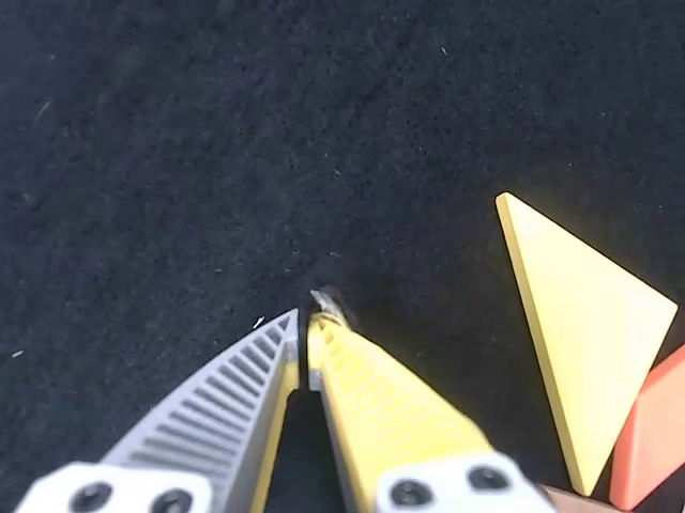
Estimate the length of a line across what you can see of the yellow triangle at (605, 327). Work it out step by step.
Real size ≈ 4.8 cm
Edge pixels: (534, 347), (676, 309)
Size in the image = sqrt((676 - 534)^2 + (347 - 309)^2) = 147 px
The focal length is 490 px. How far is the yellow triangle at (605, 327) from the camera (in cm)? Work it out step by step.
Distance = focal length * real size / size in the image = 490 * 4.8 / 147 = 16.0 cm
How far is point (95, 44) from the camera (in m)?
0.152
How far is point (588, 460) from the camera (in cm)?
14.7
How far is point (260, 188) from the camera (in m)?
0.152
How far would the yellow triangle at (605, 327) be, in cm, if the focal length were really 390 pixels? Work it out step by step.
Distance = focal length * real size / size in the image = 390 * 4.8 / 147 = 12.7 cm
